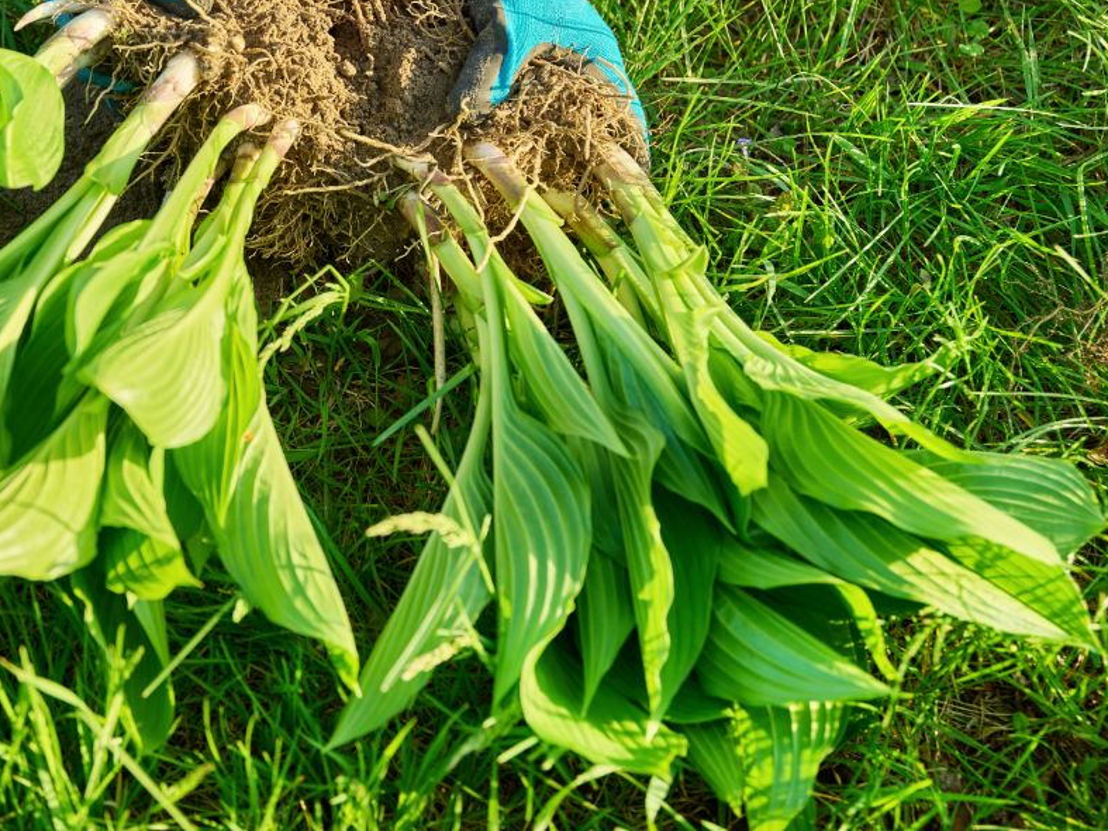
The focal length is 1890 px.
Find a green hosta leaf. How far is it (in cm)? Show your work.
Pixel: (428, 600)
Edge pixels: (337, 745), (486, 393)
Span in pixels = √((486 - 337)² + (745 - 393)²) = 382 px
Actual span ≈ 19.0 cm
Depth = focal length · actual span / span in pixels = 1890 · 19.0 / 382 = 94.0 cm
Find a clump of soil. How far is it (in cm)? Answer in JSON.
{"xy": [342, 58], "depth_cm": 118.3}
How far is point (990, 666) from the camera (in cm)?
104.0
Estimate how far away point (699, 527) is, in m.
0.973
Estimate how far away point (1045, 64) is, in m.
1.307
